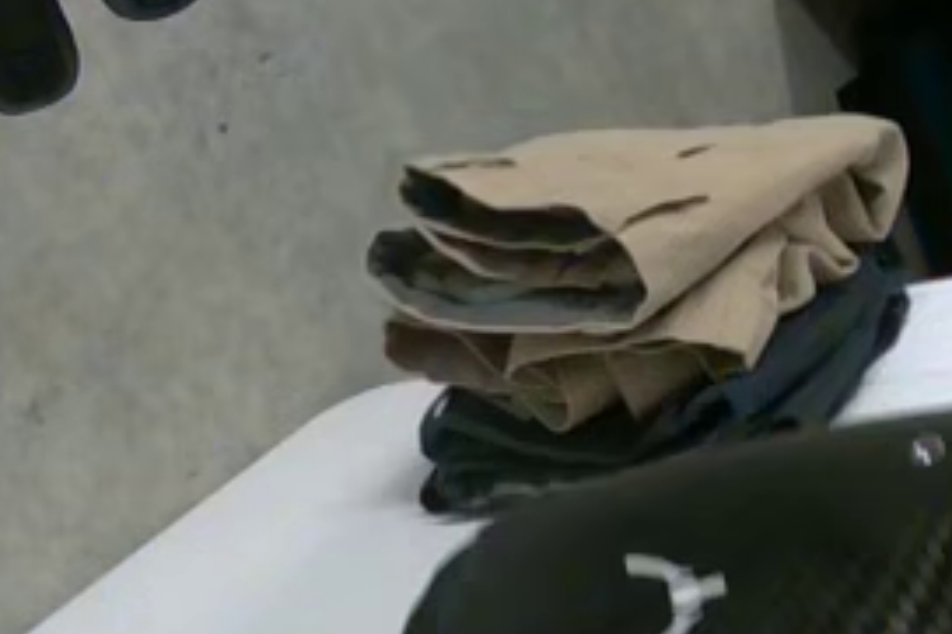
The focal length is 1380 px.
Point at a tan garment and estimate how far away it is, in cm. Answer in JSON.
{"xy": [554, 288], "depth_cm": 60.2}
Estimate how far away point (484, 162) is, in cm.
65.3
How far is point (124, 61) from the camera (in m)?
0.89
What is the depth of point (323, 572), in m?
0.68
